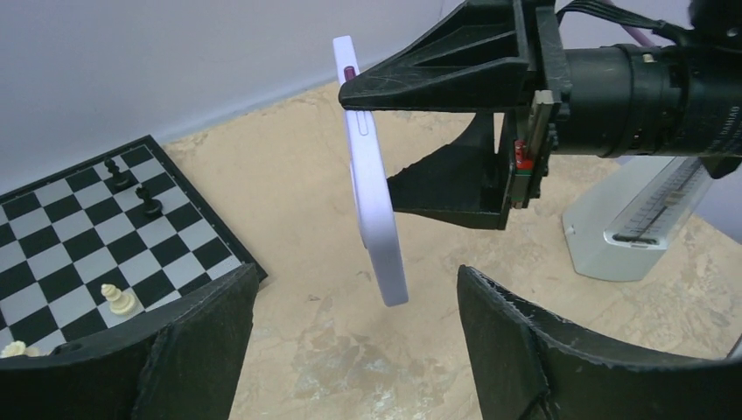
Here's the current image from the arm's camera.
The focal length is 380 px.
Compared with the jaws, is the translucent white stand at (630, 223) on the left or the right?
right
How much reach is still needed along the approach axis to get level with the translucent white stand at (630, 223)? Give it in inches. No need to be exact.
8 in
